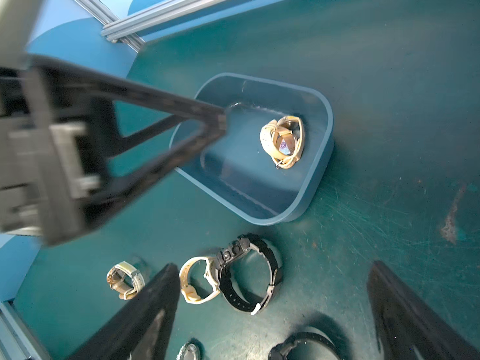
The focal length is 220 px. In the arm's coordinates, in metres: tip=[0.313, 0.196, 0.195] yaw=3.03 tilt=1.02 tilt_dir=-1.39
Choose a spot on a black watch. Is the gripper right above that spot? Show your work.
Black watch: pixel (249, 242)
Spot straight below the gripper: (344, 283)
Gap right in the picture ≈ -0.098 m
Gap up in the picture ≈ 0.040 m
Picture right, in the arm's axes = (cos(yaw), sin(yaw)) = (cos(3.03), sin(3.03)) = (-0.994, 0.111)
Picture up, in the arm's axes = (-sin(yaw), cos(yaw)) = (-0.111, -0.994)
Move = gap right × picture right + gap up × picture up = -0.098 × (-0.994, 0.111) + 0.040 × (-0.111, -0.994) = (0.093, -0.051) m
Target = tip + move = (0.313, 0.196) + (0.093, -0.051) = (0.406, 0.145) m
Length of the move = √(0.093² + (-0.051)²) = 0.106 m
Lined up (within 0.02 m)? 0.106 ≥ 0.02, so no
